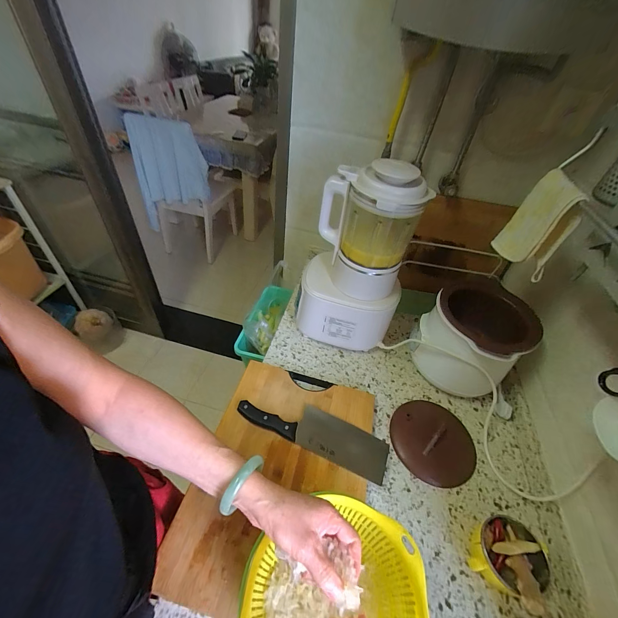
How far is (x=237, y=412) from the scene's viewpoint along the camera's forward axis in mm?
570

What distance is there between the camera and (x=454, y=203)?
0.76 meters

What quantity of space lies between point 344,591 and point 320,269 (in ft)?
1.81

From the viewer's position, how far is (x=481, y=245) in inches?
30.47

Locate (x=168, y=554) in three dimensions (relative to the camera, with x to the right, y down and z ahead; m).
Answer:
(-0.206, 0.358, 0.414)

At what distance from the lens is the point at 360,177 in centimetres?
50.6

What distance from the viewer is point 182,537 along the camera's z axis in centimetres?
42.8

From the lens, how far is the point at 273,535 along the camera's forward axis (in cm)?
29.1

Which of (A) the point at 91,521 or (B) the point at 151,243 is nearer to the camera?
(A) the point at 91,521

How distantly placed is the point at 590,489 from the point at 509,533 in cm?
14.2

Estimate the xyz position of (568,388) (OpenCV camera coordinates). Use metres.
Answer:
(0.498, 0.153, 0.564)

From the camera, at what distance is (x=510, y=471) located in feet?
1.89

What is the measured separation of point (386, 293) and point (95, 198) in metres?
1.16

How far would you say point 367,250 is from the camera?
1.867ft

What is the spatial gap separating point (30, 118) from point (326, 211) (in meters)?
1.09

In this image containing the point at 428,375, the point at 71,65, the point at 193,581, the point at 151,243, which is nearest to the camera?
the point at 193,581

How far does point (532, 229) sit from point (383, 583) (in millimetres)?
592

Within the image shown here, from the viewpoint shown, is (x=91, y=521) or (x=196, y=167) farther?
(x=196, y=167)

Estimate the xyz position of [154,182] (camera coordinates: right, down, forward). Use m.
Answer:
(-0.937, -0.768, 1.729)

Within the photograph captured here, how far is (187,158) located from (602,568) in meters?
2.03

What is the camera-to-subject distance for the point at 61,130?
3.042 ft

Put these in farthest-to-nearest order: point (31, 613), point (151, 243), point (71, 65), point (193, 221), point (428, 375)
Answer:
1. point (193, 221)
2. point (151, 243)
3. point (71, 65)
4. point (428, 375)
5. point (31, 613)

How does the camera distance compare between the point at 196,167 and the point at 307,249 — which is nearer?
the point at 307,249
